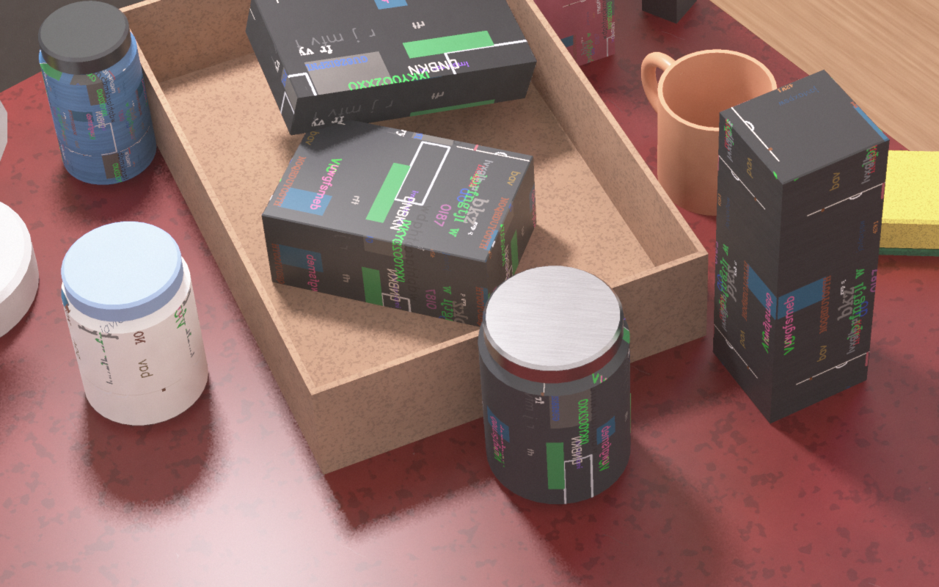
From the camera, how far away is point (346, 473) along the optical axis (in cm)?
156.7

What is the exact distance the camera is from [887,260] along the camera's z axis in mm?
1663

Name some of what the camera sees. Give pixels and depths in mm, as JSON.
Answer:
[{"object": "box", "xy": [797, 243], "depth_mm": 1465}]

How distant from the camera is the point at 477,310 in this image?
1.63 m

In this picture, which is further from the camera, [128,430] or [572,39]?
[572,39]

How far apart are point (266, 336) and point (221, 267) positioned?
100 millimetres

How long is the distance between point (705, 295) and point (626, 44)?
11.08 inches

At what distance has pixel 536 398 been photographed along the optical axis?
4.809 feet

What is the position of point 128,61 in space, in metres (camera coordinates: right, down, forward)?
(-0.223, -0.152, 1.683)

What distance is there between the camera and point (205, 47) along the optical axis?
180.3 centimetres

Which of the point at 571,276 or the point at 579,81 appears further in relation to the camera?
the point at 579,81

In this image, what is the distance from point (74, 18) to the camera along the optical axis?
5.530 feet

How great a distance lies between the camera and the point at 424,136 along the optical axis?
1667mm

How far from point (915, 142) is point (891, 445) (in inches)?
45.50

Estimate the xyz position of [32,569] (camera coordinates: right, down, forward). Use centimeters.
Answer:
(-26.0, 16.4, 153.1)

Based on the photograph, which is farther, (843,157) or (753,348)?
(753,348)

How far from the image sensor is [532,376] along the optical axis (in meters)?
1.46

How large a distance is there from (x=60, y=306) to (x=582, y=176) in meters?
0.36
